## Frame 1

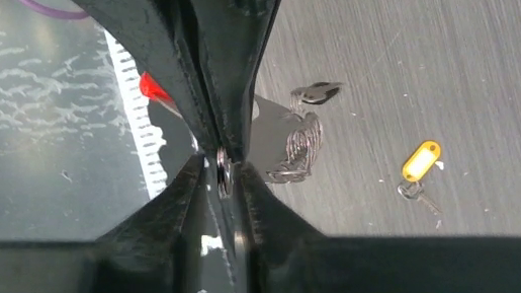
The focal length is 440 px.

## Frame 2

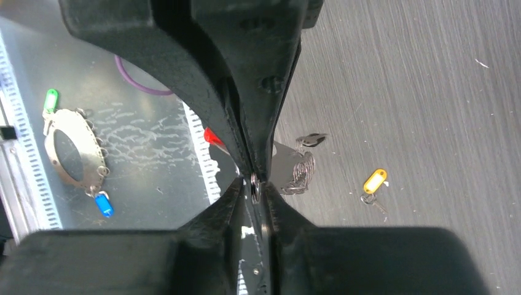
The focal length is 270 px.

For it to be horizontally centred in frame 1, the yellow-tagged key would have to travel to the left.
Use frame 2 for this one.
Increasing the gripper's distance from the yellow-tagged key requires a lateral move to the left.
